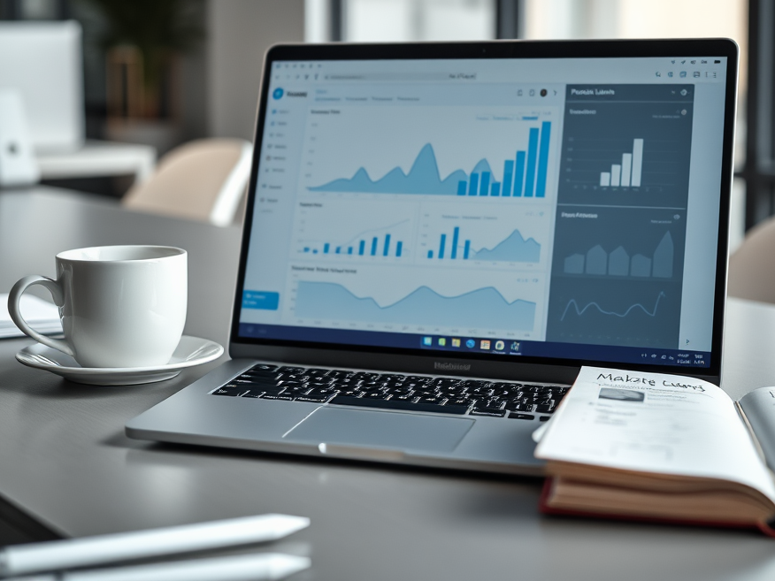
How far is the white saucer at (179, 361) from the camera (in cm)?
82.4
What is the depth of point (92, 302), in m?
0.80
